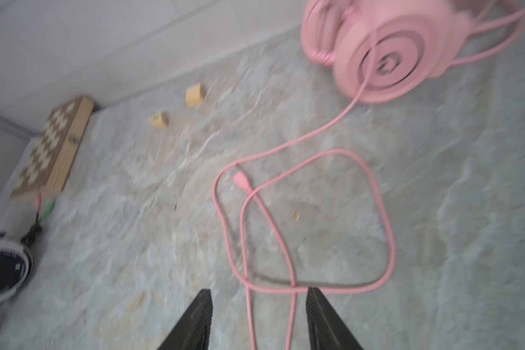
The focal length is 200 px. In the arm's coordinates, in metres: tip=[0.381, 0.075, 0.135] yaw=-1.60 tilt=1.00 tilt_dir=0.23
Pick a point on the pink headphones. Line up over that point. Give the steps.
Pink headphones: at (421, 27)
Where the gripper would land: (300, 298)
Error right in the picture ≈ 0.134 m
Error up in the picture ≈ 0.186 m
Picture right, in the arm's axes = (cos(yaw), sin(yaw)) = (cos(-1.60), sin(-1.60)) = (-0.029, -1.000)
Picture up, in the arm's axes = (-sin(yaw), cos(yaw)) = (1.000, -0.029)
Move = error right × picture right + error up × picture up = 0.134 × (-0.029, -1.000) + 0.186 × (1.000, -0.029) = (0.182, -0.139) m
Goal = tip + move = (0.381, 0.075) + (0.182, -0.139) = (0.563, -0.064) m
Length of the move = √(0.182² + (-0.139)²) = 0.229 m
Lined up before moving (within 0.02 m)? 0.229 ≥ 0.02, so no
